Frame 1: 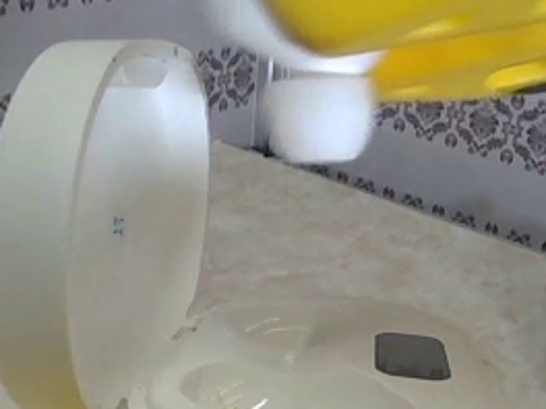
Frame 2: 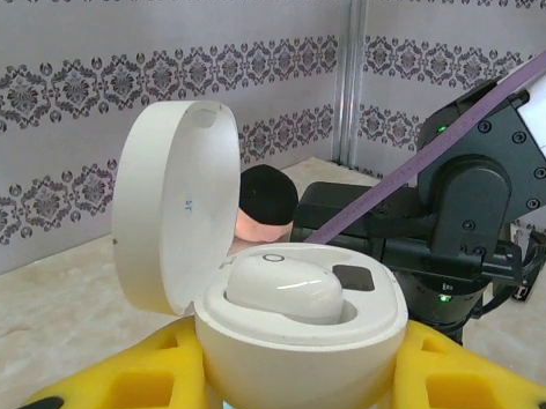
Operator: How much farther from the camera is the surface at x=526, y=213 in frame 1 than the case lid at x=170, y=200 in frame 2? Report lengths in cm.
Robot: 71.2 cm
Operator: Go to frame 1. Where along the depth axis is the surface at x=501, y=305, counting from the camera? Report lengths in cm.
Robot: 61.2 cm
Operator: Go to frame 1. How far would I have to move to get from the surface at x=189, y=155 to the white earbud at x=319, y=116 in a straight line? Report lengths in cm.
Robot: 3.2 cm
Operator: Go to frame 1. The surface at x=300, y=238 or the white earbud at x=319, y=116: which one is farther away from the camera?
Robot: the surface at x=300, y=238
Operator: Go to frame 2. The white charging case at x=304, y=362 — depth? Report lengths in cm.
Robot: 6.8 cm
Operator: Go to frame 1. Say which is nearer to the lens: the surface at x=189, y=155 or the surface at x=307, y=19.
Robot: the surface at x=307, y=19
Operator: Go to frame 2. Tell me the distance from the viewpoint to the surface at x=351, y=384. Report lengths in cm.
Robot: 7.1 cm
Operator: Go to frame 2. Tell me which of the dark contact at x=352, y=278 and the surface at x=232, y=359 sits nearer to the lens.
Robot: the surface at x=232, y=359
